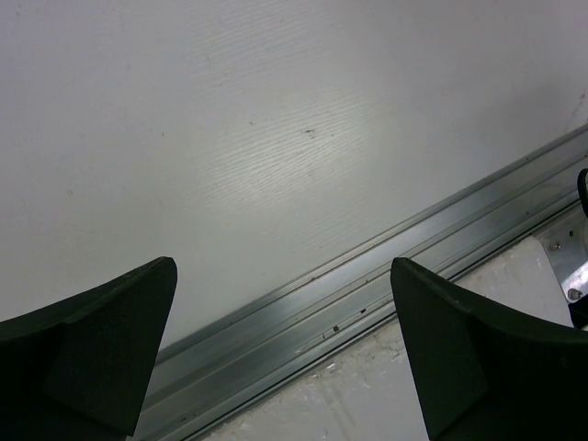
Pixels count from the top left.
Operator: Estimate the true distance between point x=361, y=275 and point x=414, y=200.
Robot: Estimated: 0.093 metres.
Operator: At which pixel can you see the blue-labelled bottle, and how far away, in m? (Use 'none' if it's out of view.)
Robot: none
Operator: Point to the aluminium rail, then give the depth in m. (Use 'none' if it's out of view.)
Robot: x=367, y=276, 0.344 metres
